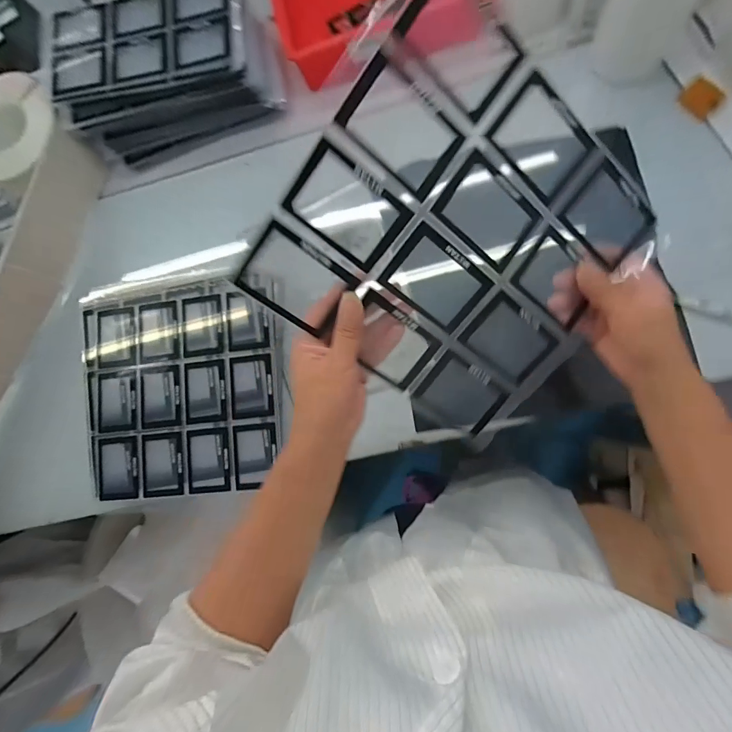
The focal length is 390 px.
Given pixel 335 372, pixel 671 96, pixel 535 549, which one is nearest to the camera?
pixel 335 372

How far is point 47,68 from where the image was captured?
59.0 centimetres

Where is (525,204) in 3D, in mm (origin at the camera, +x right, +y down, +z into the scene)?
(133, -135, 318)

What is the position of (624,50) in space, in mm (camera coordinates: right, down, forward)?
(337, -409, 485)

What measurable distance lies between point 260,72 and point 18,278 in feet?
1.573

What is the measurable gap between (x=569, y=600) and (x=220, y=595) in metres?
0.259

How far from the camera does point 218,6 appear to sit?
1.747ft

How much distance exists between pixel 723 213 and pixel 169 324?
794 millimetres

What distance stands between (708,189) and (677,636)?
0.604 meters

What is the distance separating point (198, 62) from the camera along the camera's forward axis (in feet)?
1.741

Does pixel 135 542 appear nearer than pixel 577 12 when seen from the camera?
No

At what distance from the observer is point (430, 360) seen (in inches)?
14.09

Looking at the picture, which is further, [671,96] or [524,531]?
[671,96]

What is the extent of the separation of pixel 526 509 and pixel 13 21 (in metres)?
1.190

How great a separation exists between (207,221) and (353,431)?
21.41 inches

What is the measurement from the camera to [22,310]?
25.92 inches

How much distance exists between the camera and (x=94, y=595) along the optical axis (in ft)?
2.865

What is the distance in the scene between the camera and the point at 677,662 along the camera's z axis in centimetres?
18.6

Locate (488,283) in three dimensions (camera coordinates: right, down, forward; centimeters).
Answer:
(10.6, -7.1, 33.2)

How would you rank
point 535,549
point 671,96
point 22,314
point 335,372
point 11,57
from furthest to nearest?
point 11,57 → point 22,314 → point 671,96 → point 535,549 → point 335,372

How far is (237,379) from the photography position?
0.552 m

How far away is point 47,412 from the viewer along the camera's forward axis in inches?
28.82

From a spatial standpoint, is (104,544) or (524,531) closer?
(524,531)
